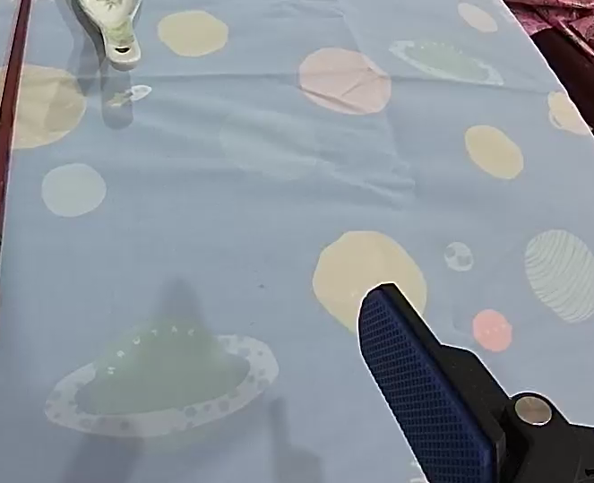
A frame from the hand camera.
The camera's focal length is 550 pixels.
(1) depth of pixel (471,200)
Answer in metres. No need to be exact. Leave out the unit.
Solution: 0.25
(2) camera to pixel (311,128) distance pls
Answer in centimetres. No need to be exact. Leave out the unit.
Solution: 24
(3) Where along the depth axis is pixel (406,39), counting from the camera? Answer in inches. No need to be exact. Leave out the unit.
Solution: 12
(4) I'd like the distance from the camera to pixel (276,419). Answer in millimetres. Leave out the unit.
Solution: 178
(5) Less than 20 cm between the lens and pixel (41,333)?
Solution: yes
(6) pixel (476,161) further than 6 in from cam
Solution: yes
